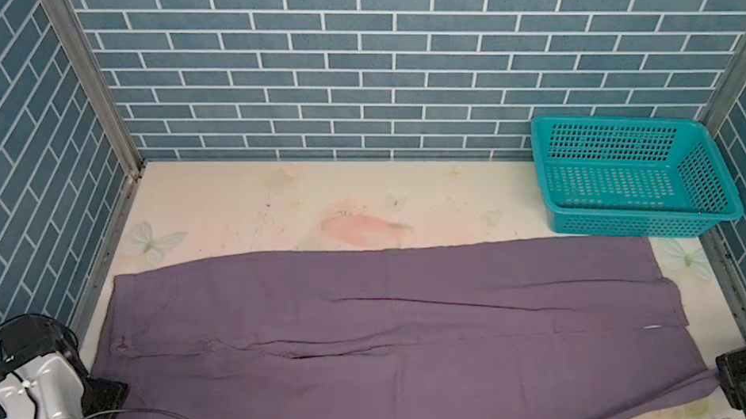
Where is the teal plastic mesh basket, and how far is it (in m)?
(594, 176), 1.217 m
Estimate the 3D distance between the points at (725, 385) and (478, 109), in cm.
64.5
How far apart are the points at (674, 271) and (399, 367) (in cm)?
55.1
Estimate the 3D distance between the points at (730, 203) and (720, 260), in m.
0.145
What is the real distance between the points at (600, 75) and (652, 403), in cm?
60.3
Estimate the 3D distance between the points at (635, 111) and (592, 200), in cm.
20.1
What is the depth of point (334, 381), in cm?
92.2
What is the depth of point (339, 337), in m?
0.975
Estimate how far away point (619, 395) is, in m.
0.920
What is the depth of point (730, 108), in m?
1.134
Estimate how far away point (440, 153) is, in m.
1.264
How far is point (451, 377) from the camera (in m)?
0.929
